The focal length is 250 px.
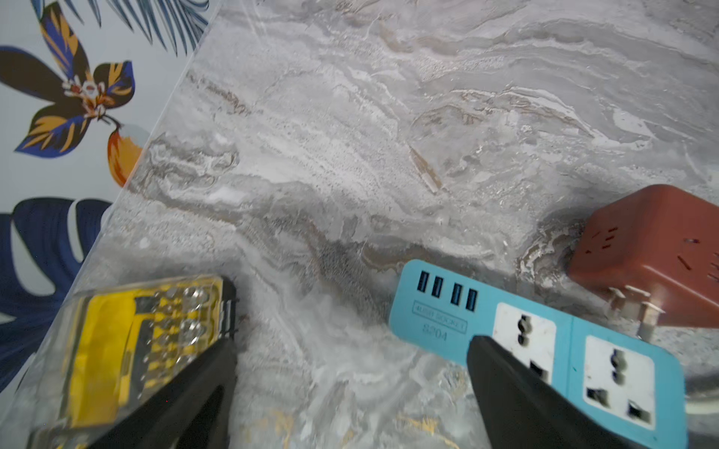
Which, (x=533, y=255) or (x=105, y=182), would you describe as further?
(x=105, y=182)

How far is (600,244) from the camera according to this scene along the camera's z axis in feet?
0.552

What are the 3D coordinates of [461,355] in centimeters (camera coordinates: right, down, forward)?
(6.4, 8.0, 14.9)

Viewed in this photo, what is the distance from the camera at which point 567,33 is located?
0.874ft

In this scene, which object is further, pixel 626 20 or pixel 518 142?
pixel 626 20

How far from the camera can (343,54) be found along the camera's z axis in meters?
0.290

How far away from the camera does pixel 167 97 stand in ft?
1.010

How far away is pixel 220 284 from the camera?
0.188 metres

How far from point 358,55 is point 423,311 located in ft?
0.860

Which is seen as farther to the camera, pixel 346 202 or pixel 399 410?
pixel 346 202

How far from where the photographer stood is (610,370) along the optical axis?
0.139 m

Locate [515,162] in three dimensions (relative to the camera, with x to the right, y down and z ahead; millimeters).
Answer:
(145, -42, 224)

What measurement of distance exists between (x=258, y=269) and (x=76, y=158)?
0.687 ft

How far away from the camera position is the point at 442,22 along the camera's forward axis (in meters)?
0.291

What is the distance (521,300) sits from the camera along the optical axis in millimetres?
159

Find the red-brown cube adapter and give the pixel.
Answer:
(658, 253)

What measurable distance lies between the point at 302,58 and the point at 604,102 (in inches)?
12.23

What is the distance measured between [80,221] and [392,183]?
0.301 m
